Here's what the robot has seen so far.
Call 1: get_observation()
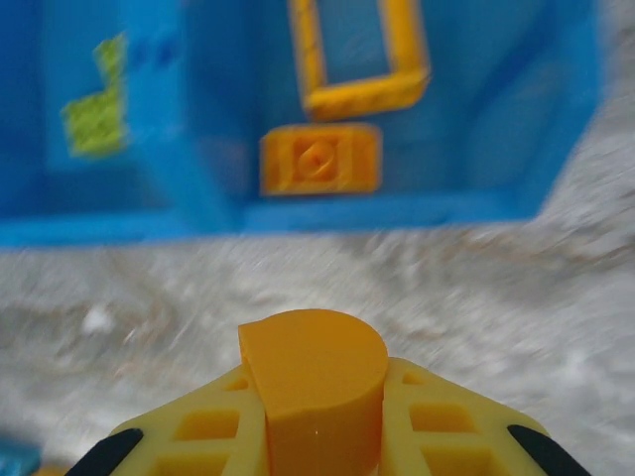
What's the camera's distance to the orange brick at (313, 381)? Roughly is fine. 75 millimetres.
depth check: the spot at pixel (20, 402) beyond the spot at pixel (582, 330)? Yes.
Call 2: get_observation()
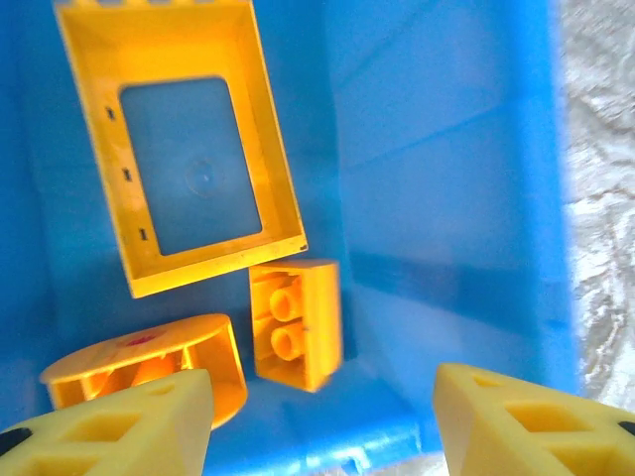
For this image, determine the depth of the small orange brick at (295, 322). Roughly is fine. 157 millimetres.
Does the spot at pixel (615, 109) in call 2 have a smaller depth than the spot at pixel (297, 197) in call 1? No.
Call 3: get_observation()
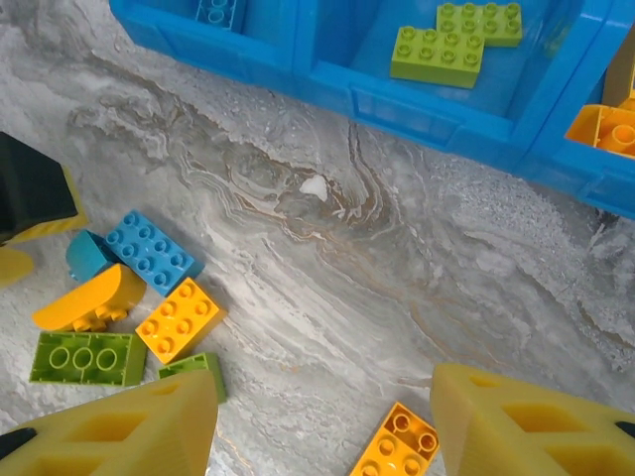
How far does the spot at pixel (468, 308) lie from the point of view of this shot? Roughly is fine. 247 millimetres.
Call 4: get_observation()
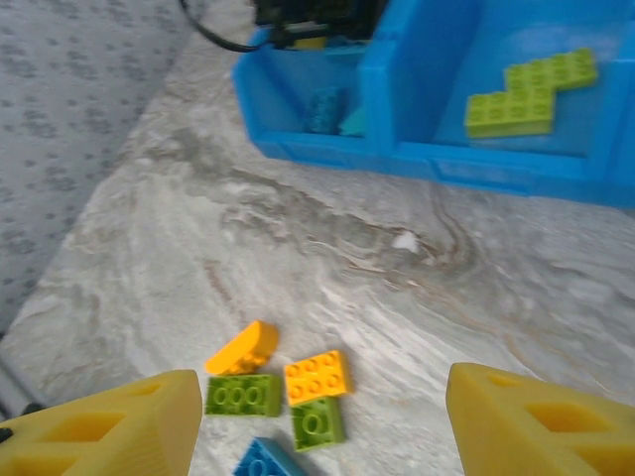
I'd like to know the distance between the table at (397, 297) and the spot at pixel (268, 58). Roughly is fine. 263 millimetres.
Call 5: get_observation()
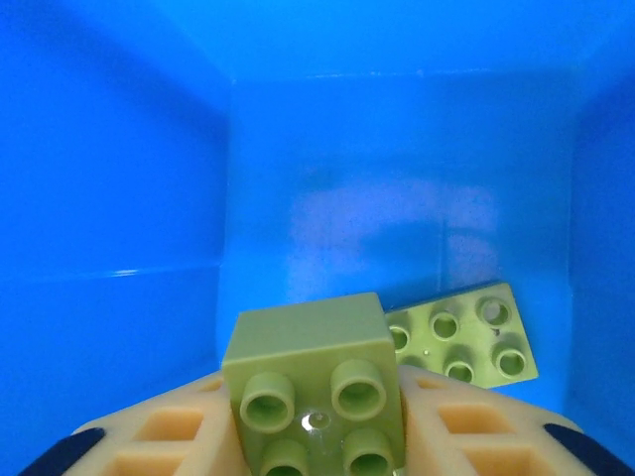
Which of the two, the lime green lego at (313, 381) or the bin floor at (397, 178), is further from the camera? The bin floor.
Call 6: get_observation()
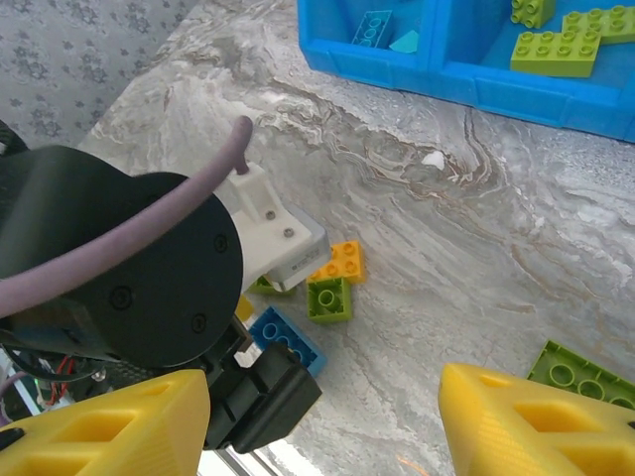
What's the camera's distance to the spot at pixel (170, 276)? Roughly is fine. 111 millimetres.
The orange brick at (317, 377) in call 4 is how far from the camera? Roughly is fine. 294 millimetres.
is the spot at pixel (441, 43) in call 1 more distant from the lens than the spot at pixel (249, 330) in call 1 Yes.
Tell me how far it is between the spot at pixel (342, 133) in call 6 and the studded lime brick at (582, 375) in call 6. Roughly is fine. 294 millimetres.
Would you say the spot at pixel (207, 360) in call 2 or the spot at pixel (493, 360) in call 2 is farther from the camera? The spot at pixel (207, 360) in call 2.
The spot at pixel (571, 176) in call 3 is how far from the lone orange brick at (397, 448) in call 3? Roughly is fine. 182 millimetres.
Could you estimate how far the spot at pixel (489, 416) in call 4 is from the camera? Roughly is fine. 72 millimetres.
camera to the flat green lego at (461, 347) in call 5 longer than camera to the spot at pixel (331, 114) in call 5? No.
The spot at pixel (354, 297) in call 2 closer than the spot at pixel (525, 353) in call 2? No.
